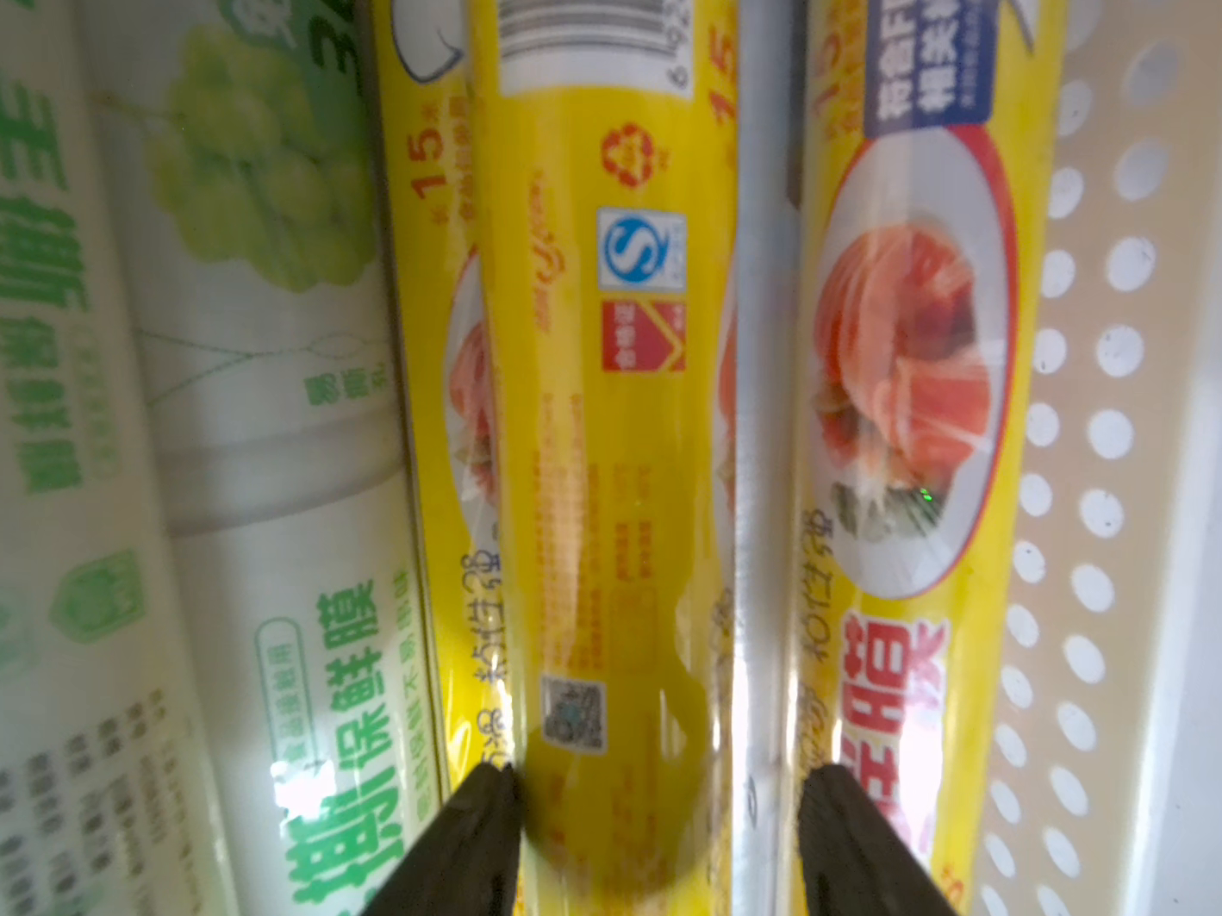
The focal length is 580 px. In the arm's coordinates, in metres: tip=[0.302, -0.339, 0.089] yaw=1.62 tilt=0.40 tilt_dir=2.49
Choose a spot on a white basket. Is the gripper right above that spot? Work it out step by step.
White basket: at (1091, 506)
Where the gripper would land: (663, 792)
Offset right in the picture ≈ 0.093 m
Offset up in the picture ≈ 0.037 m
Picture right, in the arm's axes = (cos(yaw), sin(yaw)) = (cos(1.62), sin(1.62)) = (-0.049, 0.999)
Picture up, in the arm's axes = (-sin(yaw), cos(yaw)) = (-0.999, -0.049)
Move = offset right × picture right + offset up × picture up = 0.093 × (-0.049, 0.999) + 0.037 × (-0.999, -0.049) = (-0.042, 0.091) m
Goal = tip + move = (0.302, -0.339) + (-0.042, 0.091) = (0.260, -0.248) m
Length of the move = √((-0.042)² + 0.091²) = 0.100 m
Lined up (within 0.02 m)? 0.100 ≥ 0.02, so no
